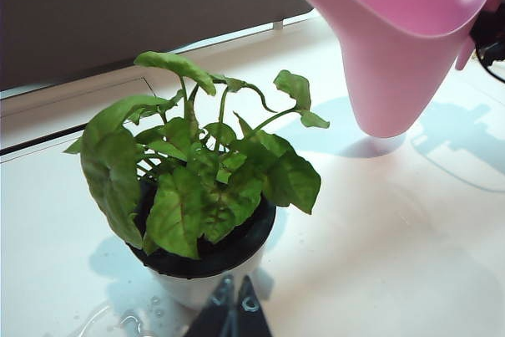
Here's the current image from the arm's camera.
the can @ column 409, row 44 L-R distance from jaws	5.3 in right
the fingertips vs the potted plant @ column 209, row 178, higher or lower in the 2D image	lower
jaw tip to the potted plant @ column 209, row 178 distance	6.5 in
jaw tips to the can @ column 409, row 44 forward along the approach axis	11.7 in
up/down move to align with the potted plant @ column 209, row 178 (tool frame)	2.7 in down
